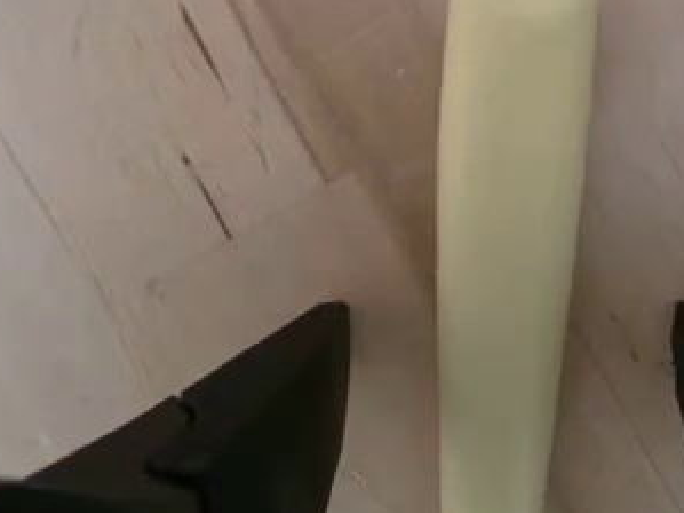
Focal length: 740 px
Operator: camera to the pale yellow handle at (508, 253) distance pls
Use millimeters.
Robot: 96 mm
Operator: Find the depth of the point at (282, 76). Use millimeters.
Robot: 106 mm
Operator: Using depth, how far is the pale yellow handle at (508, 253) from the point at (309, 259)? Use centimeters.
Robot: 3.0 cm
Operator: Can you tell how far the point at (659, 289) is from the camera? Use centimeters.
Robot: 10.2 cm
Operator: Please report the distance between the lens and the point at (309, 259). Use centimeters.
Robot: 11.0 cm
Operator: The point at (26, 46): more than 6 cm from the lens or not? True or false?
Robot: true
